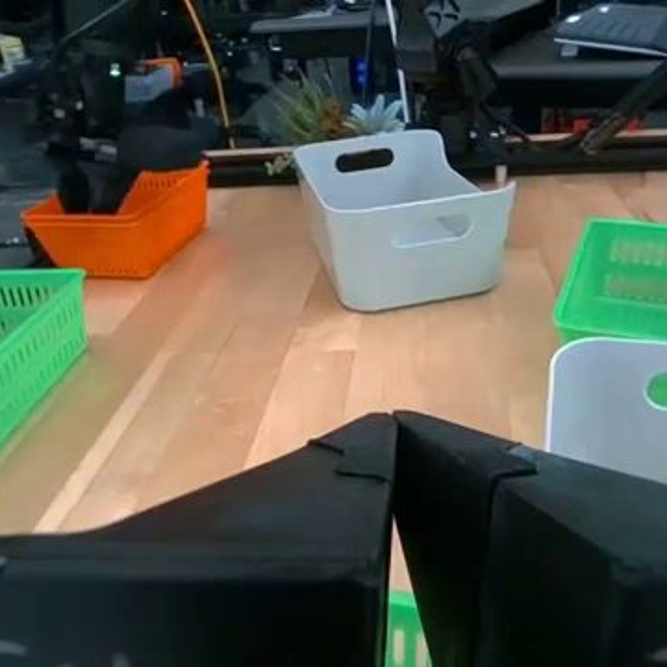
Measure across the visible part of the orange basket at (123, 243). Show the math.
Actual size ~ 16.3 cm
Opposite edges: (45, 249), (205, 210)
Apparent size = sqrt((205 - 45)**2 + (249 - 210)**2) = 165 px
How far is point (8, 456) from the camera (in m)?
0.349
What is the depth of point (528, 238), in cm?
55.5
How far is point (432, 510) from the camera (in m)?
0.078
